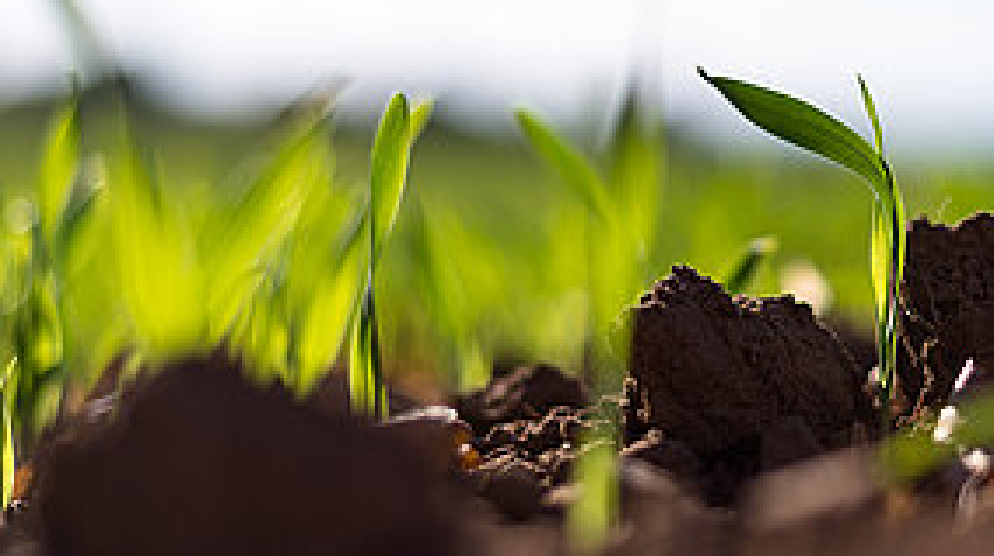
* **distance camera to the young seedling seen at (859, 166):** 50.8 cm
